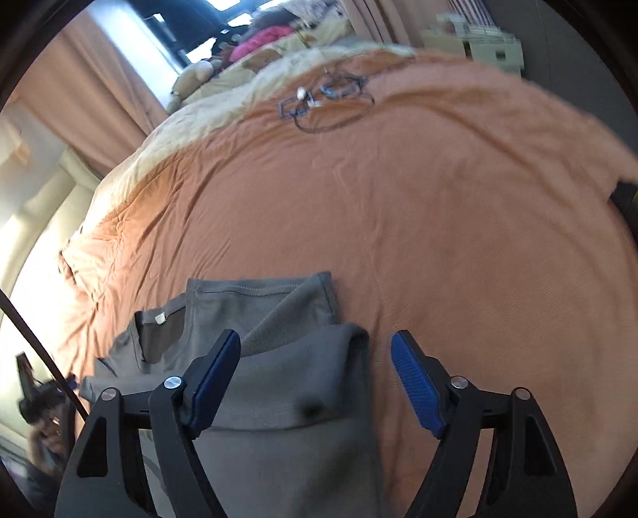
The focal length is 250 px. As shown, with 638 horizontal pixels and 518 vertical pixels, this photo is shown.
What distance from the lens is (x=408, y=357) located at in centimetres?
9.2

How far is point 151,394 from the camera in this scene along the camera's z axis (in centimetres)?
6.2

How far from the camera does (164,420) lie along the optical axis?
2.06 inches

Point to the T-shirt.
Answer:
(278, 382)

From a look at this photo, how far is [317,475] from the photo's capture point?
0.12 metres

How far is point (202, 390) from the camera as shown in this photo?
0.07 meters

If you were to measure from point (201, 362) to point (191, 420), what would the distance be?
0.094ft

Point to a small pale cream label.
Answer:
(160,317)

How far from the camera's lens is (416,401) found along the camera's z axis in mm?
79

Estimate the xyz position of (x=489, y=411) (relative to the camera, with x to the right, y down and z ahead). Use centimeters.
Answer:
(5.9, 5.0, 5.6)

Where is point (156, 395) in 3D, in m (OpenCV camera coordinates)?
(-0.052, 0.044, 0.062)

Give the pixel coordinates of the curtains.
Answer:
[80, 104]

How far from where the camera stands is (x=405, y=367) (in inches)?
3.72

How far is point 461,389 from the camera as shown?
66 mm
